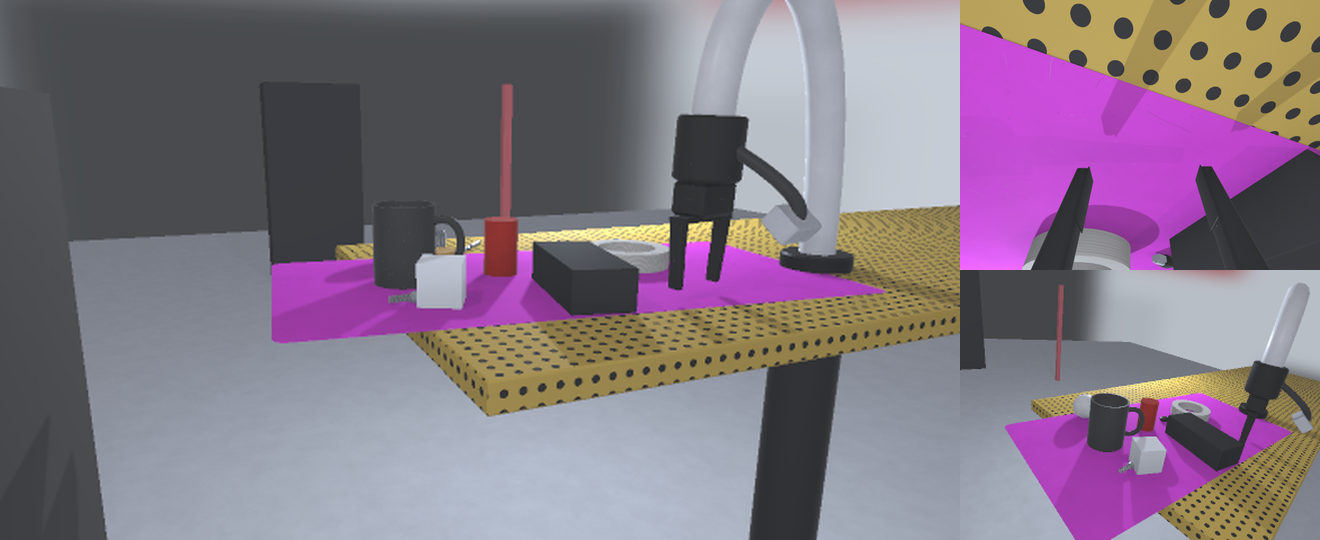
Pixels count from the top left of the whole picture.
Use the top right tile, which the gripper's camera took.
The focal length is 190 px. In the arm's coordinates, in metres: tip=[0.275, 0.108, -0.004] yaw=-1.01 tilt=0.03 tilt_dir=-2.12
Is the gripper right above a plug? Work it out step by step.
Plug: at (1163, 260)
Going straight down, the gripper lands at: (1143, 157)
Offset right in the picture: about 0.027 m
Offset up in the picture: about -0.177 m
Picture right, in the arm's axes = (cos(yaw), sin(yaw)) = (cos(-1.01), sin(-1.01)) = (0.532, -0.847)
Picture up, in the arm's axes = (-sin(yaw), cos(yaw)) = (0.847, 0.532)
Move = offset right * picture right + offset up * picture up = 0.027 * (0.532, -0.847) + (-0.177) * (0.847, 0.532) = (-0.136, -0.117) m
Target = tip + move = (0.275, 0.108) + (-0.136, -0.117) = (0.139, -0.009) m
Distance to move = sqrt((-0.136)^2 + (-0.117)^2) = 0.179 m
Lined up (within 0.02 m)? 0.179 >= 0.02, so no
